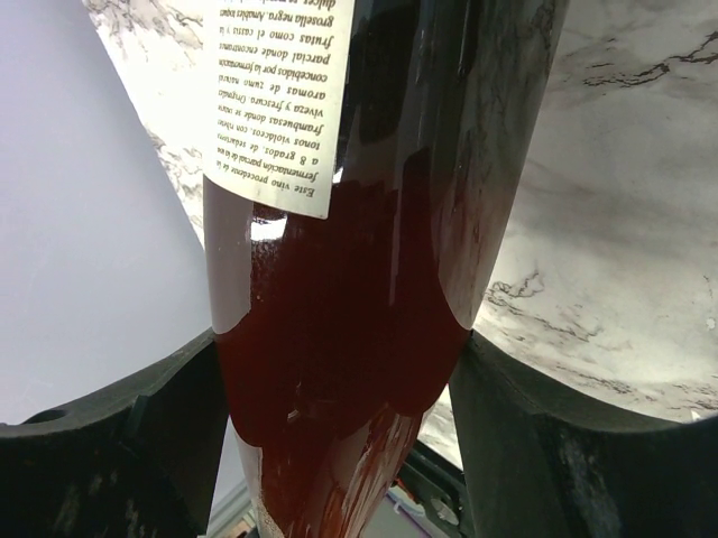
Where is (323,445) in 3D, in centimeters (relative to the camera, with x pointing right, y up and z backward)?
(-0.9, -4.0, -10.1)

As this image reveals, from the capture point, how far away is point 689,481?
0.127 ft

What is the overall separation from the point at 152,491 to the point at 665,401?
18.1 cm

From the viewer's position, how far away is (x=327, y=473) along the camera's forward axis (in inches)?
4.25

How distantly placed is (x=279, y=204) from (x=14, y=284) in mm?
497

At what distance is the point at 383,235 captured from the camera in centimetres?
7.7

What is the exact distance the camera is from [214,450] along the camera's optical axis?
4.34 inches

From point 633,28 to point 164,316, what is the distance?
0.566 m

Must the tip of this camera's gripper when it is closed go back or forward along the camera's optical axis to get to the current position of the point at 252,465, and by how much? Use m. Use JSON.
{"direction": "back", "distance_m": 0.034}

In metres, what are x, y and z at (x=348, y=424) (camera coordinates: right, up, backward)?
(-0.003, -0.034, -0.098)

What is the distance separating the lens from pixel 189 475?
0.310ft

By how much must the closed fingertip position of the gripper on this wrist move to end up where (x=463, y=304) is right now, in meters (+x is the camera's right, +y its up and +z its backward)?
(0.029, 0.012, 0.048)

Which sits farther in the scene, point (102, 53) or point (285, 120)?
point (102, 53)

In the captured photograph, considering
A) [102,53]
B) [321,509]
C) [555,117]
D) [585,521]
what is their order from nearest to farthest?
[585,521] → [321,509] → [555,117] → [102,53]

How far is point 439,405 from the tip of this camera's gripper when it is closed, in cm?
18.7

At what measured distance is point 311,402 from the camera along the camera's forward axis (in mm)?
93

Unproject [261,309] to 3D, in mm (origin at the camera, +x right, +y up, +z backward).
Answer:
(-20, -7, -85)

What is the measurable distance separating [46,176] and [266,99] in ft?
1.544

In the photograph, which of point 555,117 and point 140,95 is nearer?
point 555,117

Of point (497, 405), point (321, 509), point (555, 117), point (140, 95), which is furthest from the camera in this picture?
point (140, 95)

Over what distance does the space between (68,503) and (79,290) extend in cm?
50.2

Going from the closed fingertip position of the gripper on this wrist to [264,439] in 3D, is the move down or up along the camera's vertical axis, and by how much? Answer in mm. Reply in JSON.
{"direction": "down", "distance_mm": 20}

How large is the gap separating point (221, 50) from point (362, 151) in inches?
1.15

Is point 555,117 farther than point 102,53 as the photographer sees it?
No

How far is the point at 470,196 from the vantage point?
8.4 cm

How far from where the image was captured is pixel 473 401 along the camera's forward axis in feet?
0.333

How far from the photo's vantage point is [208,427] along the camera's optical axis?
0.106 metres
